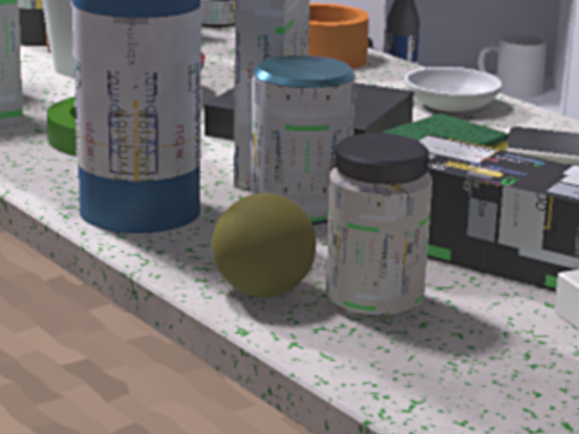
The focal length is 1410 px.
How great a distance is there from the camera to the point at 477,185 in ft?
3.071

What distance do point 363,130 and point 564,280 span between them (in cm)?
31.4

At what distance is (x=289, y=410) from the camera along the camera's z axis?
82.1cm

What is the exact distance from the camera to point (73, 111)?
1205 mm

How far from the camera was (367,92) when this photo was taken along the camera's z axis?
1.249 meters

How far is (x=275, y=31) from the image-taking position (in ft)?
3.431

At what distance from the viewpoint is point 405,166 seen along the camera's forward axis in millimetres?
846

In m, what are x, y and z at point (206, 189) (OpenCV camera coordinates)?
(-0.064, -0.021, 1.094)

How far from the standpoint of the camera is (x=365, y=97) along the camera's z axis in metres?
1.233

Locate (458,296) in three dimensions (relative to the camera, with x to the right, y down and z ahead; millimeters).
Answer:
(111, 52, 918)

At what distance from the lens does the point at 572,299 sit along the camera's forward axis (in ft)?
2.871

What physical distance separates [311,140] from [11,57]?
332 millimetres

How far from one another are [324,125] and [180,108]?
10.1 cm

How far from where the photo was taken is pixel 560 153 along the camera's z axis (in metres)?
1.174

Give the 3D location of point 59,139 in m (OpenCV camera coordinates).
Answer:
(-0.186, -0.063, 1.162)
